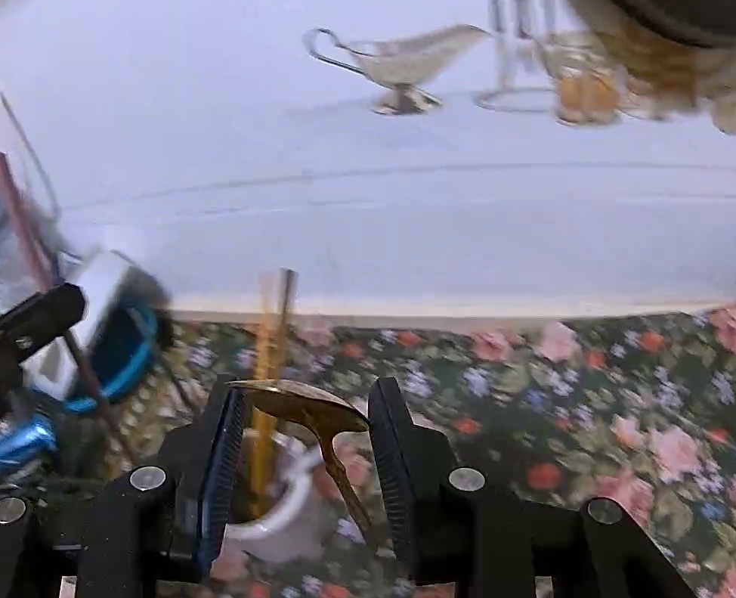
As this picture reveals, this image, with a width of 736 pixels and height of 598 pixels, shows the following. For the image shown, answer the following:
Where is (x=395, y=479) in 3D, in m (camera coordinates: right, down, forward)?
(0.006, 0.036, 0.088)

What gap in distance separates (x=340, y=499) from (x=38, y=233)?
1.737 feet

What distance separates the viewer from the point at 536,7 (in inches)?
10.55

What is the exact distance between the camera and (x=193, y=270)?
52.1 centimetres

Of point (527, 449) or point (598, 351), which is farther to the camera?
point (598, 351)

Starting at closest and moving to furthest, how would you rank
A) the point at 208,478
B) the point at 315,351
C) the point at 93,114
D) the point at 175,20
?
the point at 208,478 < the point at 175,20 < the point at 93,114 < the point at 315,351

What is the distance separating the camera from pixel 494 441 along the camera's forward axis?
16.07 inches

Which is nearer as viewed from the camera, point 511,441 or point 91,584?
point 91,584

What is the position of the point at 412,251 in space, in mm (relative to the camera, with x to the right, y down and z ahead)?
(43, -45, 446)

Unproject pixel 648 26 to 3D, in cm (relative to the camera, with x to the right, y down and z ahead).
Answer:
(19.9, -17.6, 23.4)

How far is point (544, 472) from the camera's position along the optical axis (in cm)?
37.5

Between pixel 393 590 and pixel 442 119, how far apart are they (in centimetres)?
37.5

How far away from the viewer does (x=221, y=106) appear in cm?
36.6

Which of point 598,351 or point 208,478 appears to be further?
point 598,351

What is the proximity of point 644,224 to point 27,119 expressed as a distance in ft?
2.130

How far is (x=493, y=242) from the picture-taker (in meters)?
0.420

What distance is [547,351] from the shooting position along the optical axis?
455mm

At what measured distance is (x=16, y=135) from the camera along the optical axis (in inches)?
16.23

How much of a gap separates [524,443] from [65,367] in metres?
0.450

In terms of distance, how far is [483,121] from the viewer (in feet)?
1.118

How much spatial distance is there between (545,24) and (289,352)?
422 millimetres

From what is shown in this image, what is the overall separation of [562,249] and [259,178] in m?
0.291

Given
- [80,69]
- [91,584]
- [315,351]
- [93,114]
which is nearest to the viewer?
[91,584]
